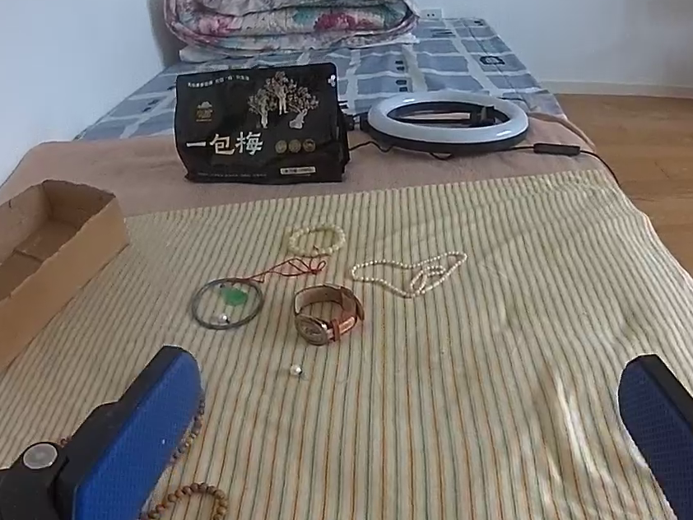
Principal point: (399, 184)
(1) xyz of the brown leather watch relative to the camera, in cm, axes x right, y forward, z up.
Solution: (-6.9, 40.9, -10.6)
